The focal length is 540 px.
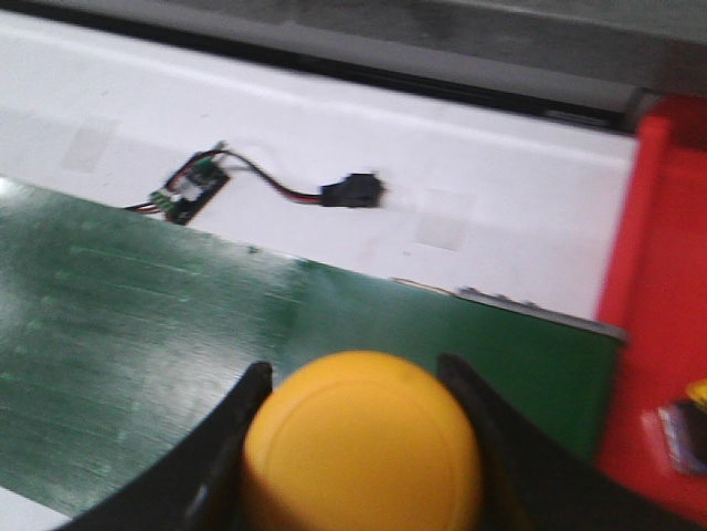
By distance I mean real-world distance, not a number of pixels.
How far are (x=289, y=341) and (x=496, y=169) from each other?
18.2cm

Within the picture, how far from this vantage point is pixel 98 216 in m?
0.303

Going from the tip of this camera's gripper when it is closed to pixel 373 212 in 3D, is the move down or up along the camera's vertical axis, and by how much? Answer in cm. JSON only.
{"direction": "up", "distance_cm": 5.8}

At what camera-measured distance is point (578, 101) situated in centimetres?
35.4

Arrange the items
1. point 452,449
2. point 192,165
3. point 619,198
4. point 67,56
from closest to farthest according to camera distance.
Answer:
point 452,449 < point 619,198 < point 192,165 < point 67,56

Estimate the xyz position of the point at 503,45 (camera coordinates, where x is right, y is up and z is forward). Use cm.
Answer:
(8.6, 11.7, 30.9)

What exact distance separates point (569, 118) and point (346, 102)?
0.152 m

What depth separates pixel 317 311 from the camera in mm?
265

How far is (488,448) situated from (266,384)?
1.64 inches

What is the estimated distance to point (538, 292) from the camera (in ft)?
1.046

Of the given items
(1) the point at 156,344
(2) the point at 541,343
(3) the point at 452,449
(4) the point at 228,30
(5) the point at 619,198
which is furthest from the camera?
(4) the point at 228,30

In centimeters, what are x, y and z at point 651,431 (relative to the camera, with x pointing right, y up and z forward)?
(15.6, -9.3, 28.4)

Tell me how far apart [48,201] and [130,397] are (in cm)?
12.7

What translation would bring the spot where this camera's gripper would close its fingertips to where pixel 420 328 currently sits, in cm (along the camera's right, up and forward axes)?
(3.0, -0.3, 13.8)

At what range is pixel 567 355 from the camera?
0.788 feet

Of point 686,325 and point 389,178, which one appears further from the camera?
point 389,178

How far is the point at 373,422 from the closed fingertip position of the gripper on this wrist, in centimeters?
3.3

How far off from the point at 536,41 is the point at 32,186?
29.5cm

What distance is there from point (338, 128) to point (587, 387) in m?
0.235

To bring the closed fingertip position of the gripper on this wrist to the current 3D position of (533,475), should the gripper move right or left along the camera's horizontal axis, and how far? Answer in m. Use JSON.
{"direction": "right", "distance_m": 0.020}

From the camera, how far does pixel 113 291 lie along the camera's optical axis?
28.6cm

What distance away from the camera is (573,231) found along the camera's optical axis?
12.99 inches

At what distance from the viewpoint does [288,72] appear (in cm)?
41.1

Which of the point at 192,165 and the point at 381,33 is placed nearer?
the point at 381,33

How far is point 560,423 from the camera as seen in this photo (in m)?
0.232

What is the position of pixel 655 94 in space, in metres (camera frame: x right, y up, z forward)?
(0.176, 0.091, 0.316)

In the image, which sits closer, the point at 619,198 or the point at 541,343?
the point at 541,343
